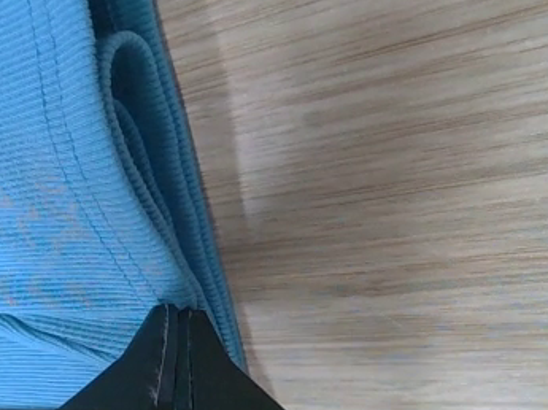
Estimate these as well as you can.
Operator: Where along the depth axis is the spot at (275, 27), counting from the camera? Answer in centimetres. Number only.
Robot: 13
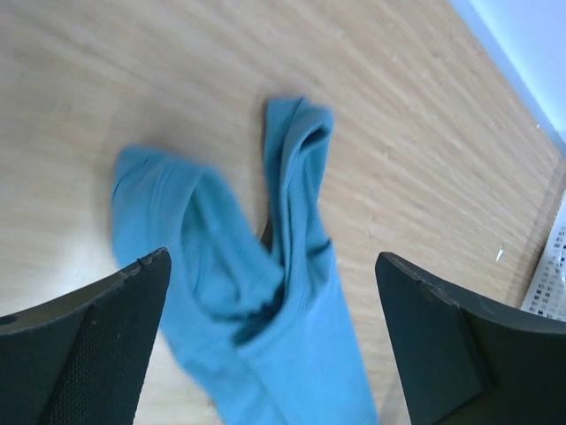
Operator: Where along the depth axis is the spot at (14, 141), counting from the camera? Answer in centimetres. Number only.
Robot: 18
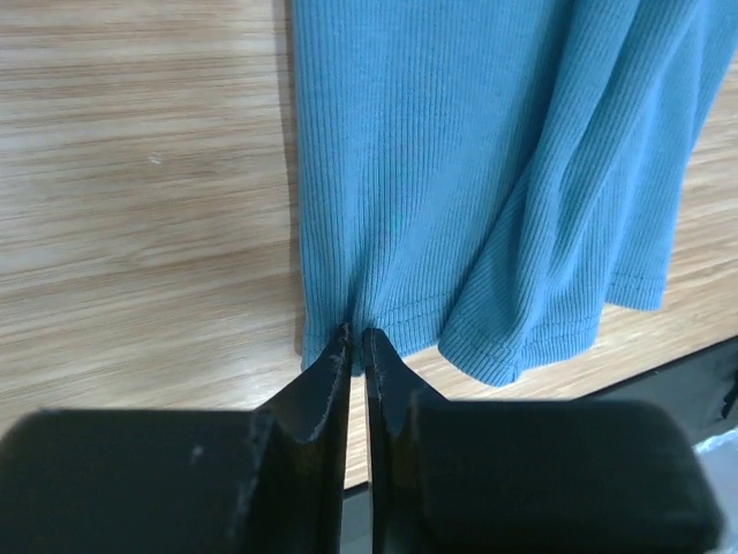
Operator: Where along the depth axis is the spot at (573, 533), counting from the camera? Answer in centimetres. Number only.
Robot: 3
